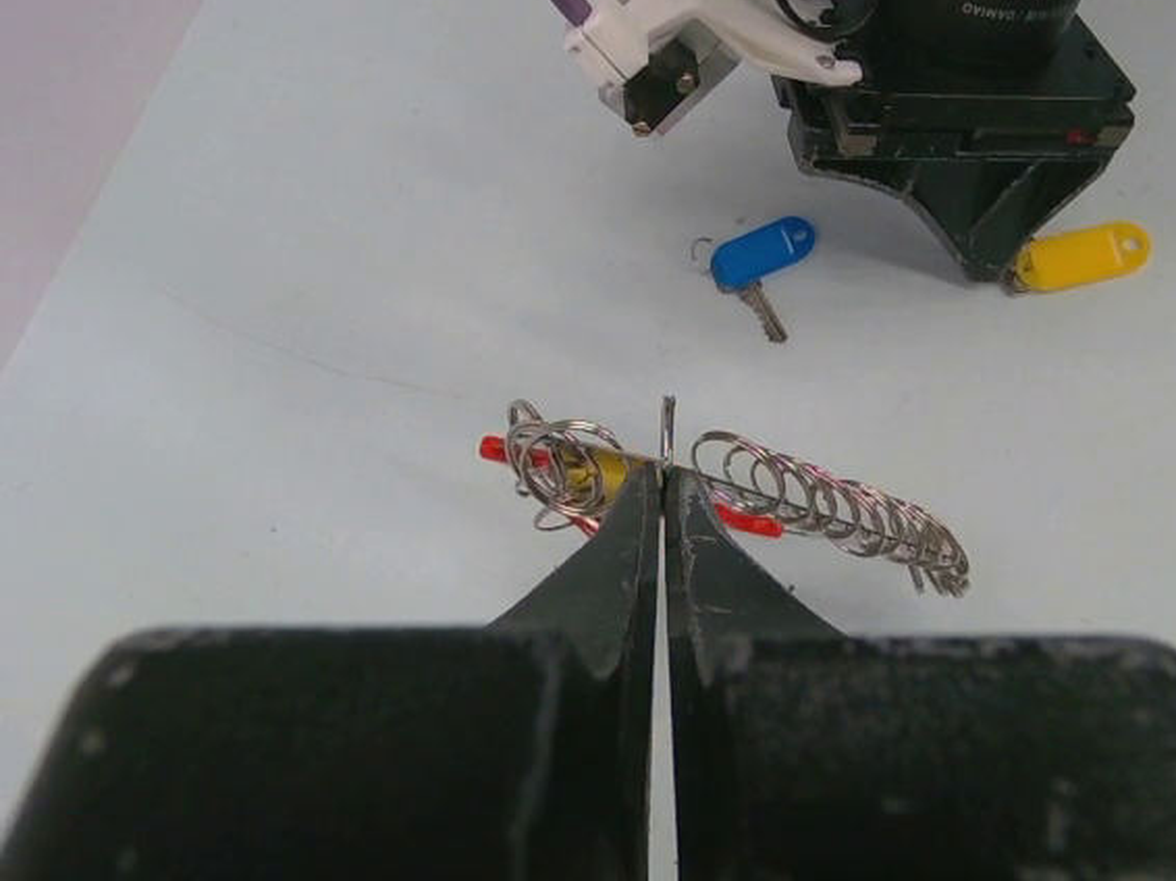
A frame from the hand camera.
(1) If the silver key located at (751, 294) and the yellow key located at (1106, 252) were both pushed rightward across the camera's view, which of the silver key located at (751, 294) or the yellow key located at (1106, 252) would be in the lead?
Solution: the yellow key
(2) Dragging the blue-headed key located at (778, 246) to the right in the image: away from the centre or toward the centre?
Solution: away from the centre
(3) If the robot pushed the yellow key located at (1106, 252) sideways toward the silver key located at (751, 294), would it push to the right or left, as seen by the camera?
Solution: left
